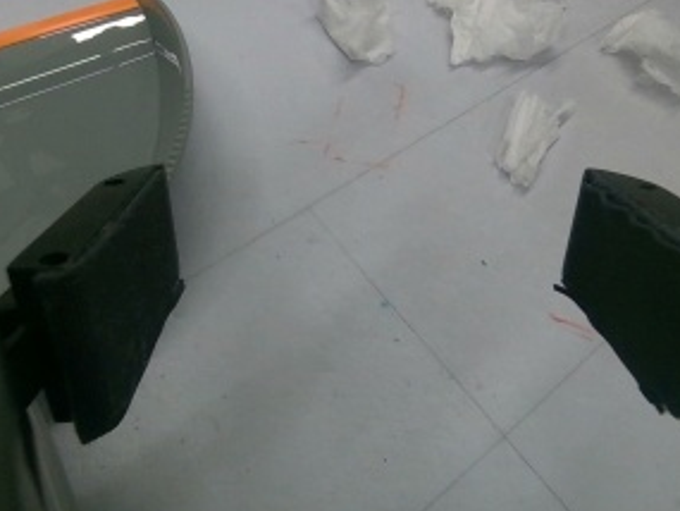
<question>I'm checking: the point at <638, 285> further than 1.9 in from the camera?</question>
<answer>yep</answer>
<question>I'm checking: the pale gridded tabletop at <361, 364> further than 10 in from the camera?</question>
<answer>nope</answer>
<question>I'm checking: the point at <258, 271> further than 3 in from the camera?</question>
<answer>yep</answer>
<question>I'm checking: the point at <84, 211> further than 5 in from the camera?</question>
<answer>nope</answer>
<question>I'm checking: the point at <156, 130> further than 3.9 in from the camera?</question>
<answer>yep</answer>
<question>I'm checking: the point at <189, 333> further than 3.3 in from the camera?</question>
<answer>yep</answer>
